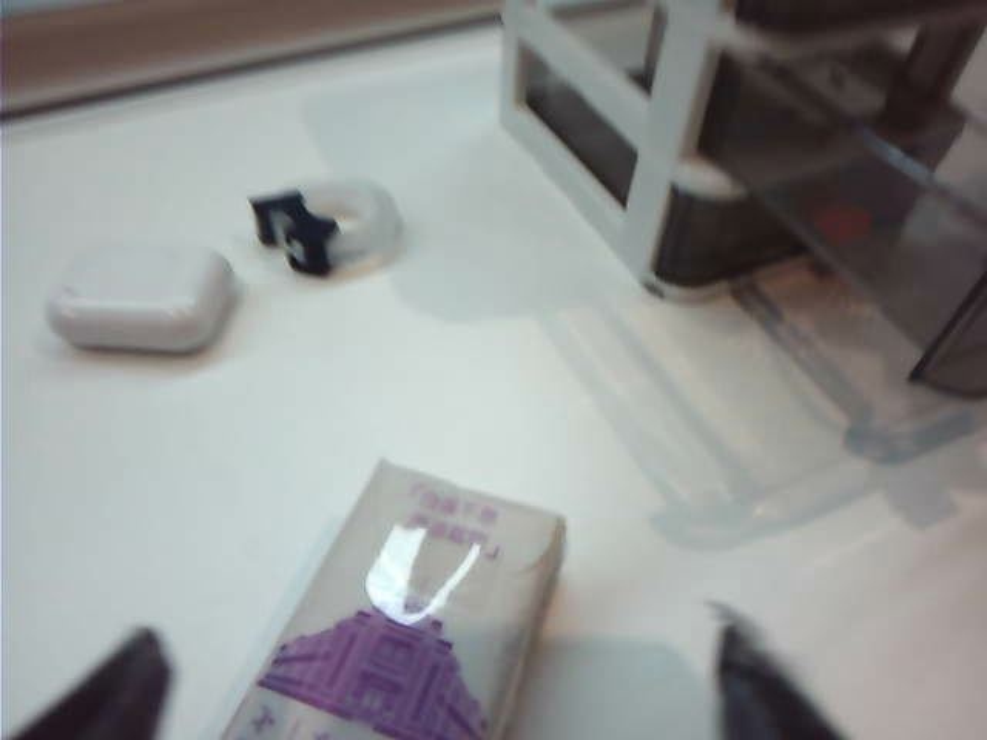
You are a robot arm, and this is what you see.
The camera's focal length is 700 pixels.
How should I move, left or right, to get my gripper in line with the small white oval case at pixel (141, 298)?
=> Left.
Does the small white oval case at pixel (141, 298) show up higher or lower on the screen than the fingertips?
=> Higher.
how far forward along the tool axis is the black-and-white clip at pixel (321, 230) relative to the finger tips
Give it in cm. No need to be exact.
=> About 20 centimetres.
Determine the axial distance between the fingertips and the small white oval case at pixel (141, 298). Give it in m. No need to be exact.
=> About 0.16 metres.
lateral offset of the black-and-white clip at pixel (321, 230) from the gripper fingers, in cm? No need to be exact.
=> Left 7 centimetres.
